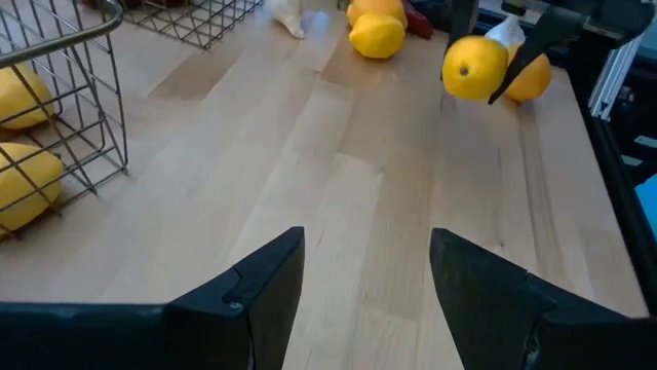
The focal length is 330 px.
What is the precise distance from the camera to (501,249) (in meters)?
0.285

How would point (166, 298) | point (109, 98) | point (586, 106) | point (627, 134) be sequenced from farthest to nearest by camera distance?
point (627, 134)
point (586, 106)
point (109, 98)
point (166, 298)

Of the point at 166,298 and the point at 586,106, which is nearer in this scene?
the point at 166,298

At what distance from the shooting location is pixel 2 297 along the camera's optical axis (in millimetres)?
201

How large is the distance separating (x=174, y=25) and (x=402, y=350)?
422 millimetres

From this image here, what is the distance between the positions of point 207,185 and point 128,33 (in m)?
0.239

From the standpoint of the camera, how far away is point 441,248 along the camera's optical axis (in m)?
0.095

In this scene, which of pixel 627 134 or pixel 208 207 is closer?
pixel 208 207

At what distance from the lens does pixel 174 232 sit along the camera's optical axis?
0.244 m

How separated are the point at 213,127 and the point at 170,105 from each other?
5.0cm

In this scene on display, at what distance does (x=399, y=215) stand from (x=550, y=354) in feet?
0.769

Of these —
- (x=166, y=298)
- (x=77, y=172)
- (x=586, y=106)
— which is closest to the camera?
(x=166, y=298)

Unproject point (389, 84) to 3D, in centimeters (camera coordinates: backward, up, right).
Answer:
(-39.9, 12.4, 7.0)

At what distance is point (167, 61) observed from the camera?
0.356 meters

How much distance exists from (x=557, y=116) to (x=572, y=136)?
1.39 inches

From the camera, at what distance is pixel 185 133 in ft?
0.987

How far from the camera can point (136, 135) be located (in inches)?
11.44

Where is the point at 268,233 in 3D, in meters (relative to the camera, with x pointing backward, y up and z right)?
(-0.256, -0.036, -0.049)

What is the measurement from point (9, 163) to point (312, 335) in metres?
0.214

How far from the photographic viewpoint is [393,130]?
352 millimetres

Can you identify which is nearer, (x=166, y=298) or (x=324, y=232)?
(x=166, y=298)

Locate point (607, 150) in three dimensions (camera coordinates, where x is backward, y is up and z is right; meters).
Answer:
(-0.386, 0.044, 0.324)

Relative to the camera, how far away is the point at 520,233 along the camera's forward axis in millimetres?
298
